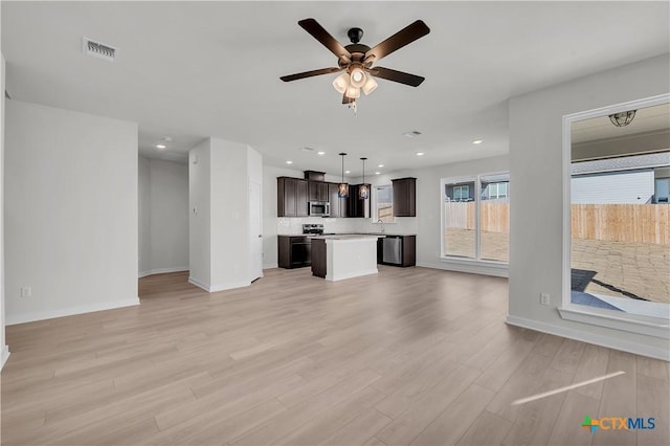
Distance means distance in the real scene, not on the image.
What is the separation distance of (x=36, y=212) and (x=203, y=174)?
2.30 metres

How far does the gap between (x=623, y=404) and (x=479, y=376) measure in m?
0.87

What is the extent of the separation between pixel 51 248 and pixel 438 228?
24.7 ft

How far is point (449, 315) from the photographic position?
3785 millimetres

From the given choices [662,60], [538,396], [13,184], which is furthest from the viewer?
[13,184]

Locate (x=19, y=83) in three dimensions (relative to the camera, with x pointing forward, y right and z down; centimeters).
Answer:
(305, -335, -148)

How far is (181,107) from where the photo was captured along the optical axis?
3697mm

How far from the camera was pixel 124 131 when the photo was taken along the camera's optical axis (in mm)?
4223

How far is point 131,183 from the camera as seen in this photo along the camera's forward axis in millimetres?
4273

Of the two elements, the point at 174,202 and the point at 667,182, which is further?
the point at 174,202

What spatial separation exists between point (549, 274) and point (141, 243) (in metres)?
7.47

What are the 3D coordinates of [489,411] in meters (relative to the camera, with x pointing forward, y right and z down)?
(1.88, 1.01, 1.24)

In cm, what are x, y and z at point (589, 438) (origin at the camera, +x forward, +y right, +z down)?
(167, 148, 125)

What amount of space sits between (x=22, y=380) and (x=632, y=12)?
5308 mm

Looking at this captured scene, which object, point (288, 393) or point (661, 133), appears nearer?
point (288, 393)

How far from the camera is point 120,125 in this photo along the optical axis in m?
4.20

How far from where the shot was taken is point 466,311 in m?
3.97

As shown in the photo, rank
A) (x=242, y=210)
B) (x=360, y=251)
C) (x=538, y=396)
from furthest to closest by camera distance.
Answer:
1. (x=360, y=251)
2. (x=242, y=210)
3. (x=538, y=396)

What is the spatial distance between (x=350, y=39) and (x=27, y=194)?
430cm

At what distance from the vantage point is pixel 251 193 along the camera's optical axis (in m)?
6.03

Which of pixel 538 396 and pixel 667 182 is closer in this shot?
pixel 538 396

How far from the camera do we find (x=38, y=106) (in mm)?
3633

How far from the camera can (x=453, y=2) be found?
6.34ft
